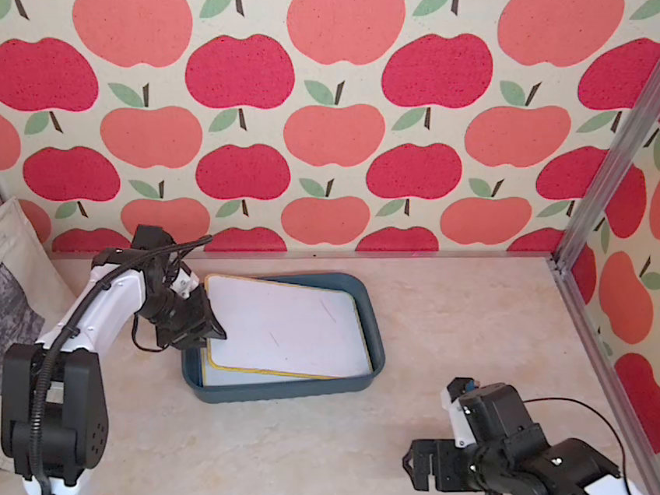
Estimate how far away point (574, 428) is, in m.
0.974
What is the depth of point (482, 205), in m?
1.177
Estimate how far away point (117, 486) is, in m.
0.926
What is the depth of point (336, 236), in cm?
124.5
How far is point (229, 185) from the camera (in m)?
1.144
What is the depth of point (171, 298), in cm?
84.3
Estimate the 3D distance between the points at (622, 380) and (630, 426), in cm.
10.3
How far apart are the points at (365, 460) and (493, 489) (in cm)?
28.6
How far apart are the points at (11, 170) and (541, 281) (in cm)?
109.5
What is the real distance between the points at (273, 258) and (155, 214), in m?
0.267
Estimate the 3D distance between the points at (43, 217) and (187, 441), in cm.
58.0
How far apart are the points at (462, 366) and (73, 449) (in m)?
0.743
